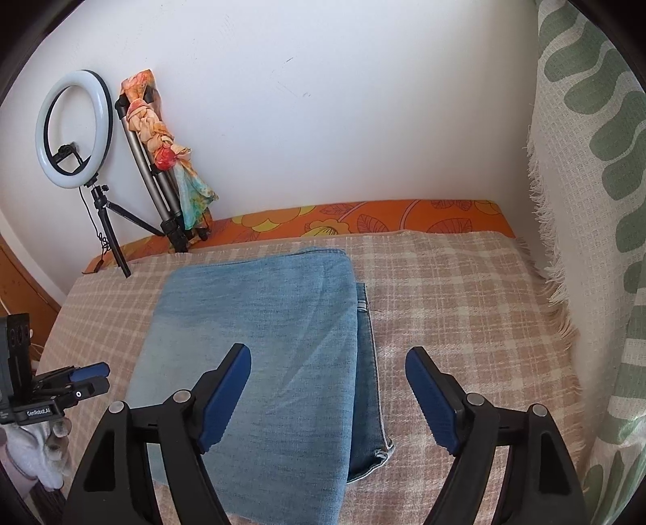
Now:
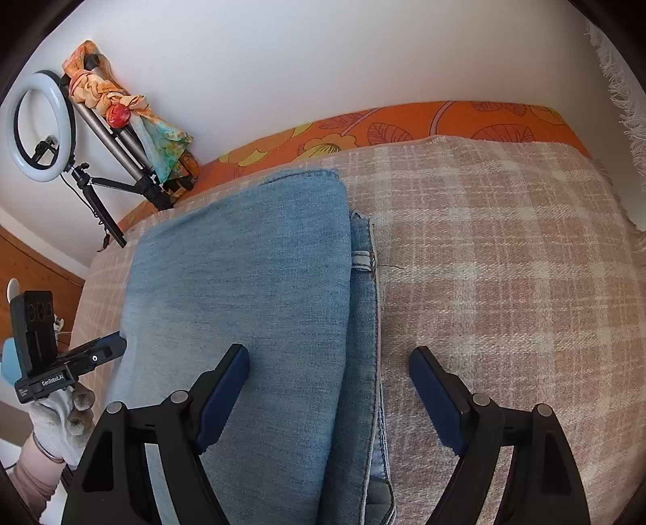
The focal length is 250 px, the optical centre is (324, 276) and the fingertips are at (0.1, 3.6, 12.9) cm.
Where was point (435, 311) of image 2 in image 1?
[401, 334]
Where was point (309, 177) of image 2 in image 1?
[331, 253]
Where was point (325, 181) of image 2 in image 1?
[340, 256]
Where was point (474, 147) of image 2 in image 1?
[428, 239]
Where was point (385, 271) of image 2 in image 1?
[372, 313]
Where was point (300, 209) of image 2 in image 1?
[328, 272]
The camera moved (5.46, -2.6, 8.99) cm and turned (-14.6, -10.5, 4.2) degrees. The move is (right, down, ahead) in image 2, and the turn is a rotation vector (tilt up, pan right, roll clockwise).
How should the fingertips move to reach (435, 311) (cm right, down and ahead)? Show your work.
In image 1: (401, 334)
Lens distortion: small
With the camera's turn undone = (401, 334) rotated by (14.6, 10.5, -4.2) degrees = (454, 263)
Disparity in y = 263 - 311 = -48 px
Pixels from centre = 263 - 276 = -13 px
Depth = (focal length * move down - pixels from centre * move ahead) / disparity = (250 * (-2.6) - (-13) * 8.99) / (-48) = (-650 - (-116.87)) / (-48) = -533.13 / (-48) = 11.1 cm
Right of the camera ≈ 5.3 cm
Down from the camera ≈ 1.7 cm
Offset = (right, down, depth) - fingertips = (5.3, 1.7, 11.1) - (0.1, 3.6, 12.9) = (5.2, -1.9, -1.8) cm
Is that point where the fingertips would close? no
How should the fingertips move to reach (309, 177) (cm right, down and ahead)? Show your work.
In image 1: (331, 253)
Lens distortion: small
With the camera's turn undone = (331, 253) rotated by (14.6, 10.5, -4.2) degrees = (375, 182)
Disparity in x = 375 - 309 = 66 px
Pixels from centre = 375 - 324 = 51 px
Depth = (focal length * move right - pixels from centre * move ahead) / disparity = (250 * 5.46 - 51 * 8.99) / 66 = (1365 - 458.49) / 66 = 906.51 / 66 = 13.7 cm
Right of the camera ≈ -0.9 cm
Down from the camera ≈ -5.7 cm
Offset = (right, down, depth) - fingertips = (-0.9, -5.7, 13.7) - (0.1, 3.6, 12.9) = (-1.0, -9.3, 0.8) cm
Is that point where the fingertips would close? no
